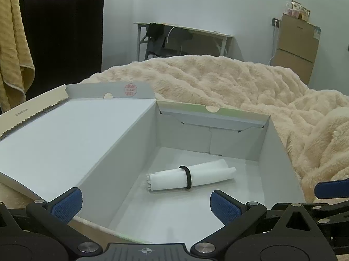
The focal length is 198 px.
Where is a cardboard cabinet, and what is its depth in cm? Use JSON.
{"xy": [297, 48], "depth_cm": 116.9}
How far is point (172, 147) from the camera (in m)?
0.48
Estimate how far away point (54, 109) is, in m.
0.42
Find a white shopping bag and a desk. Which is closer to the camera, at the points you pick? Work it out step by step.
White shopping bag: pixel (212, 174), depth ≈ 35.3 cm
Desk: pixel (188, 27), depth ≈ 160.2 cm
Depths: 35.3 < 160.2
Closer: white shopping bag
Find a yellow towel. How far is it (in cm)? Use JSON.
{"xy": [9, 37], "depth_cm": 75.9}
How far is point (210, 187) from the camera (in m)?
0.36
